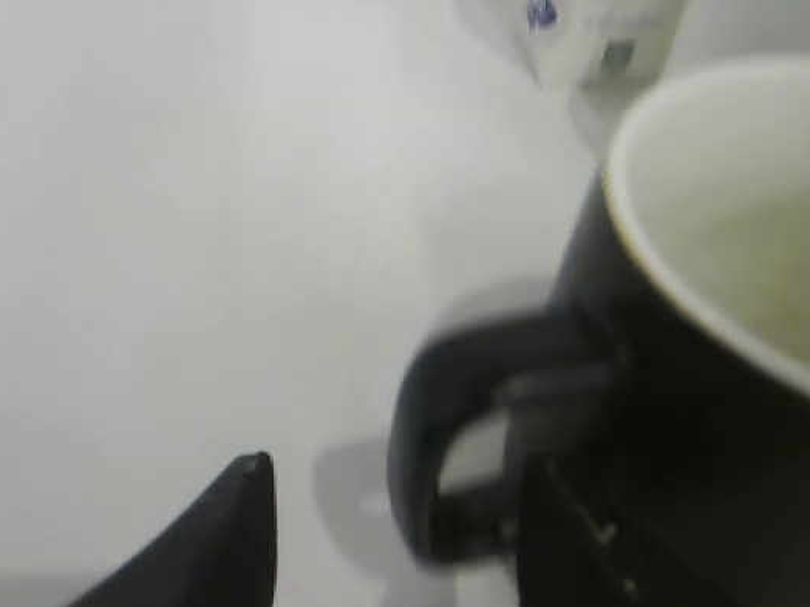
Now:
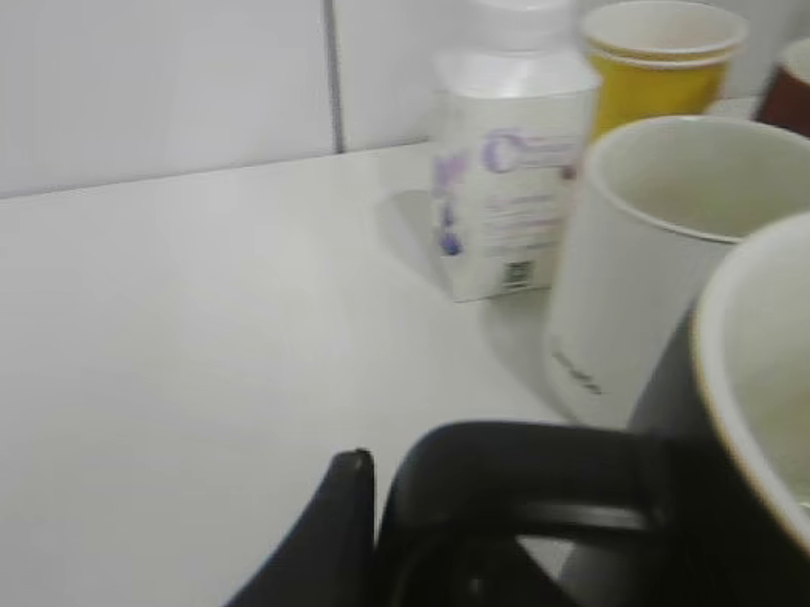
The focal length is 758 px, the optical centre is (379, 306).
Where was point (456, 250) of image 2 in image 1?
[551, 18]
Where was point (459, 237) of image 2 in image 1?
[556, 2]
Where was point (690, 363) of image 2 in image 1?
on the gripper
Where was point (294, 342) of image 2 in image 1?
[357, 112]
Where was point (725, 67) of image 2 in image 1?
out of view
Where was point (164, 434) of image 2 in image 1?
[211, 187]
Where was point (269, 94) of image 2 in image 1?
out of view
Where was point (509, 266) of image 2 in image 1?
[610, 44]
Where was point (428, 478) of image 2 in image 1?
on the gripper
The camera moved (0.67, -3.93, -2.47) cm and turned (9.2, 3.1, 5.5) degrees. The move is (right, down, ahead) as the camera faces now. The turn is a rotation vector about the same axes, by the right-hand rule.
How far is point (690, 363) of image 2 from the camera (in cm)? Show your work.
In image 1: it moves with the camera, so can't triangulate
Depth ≈ 8.1 cm
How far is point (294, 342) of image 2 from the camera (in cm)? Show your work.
In image 1: (357, 112)
Lens distortion: small
Without the rotation = (357, 112) rotated by (-9.2, -3.1, -5.5) degrees = (305, 242)
Disparity in y = 242 − 342 = -100 px
Pixels from centre = 242 − 306 = -64 px
Depth = (focal length × move down − pixels from centre × move ahead) ÷ disparity = (758 × (-3.93) − (-64) × (-2.47)) ÷ (-100) = (-2978.94 − 158.08) ÷ (-100) = -3137.02 ÷ (-100) = 31.4 cm
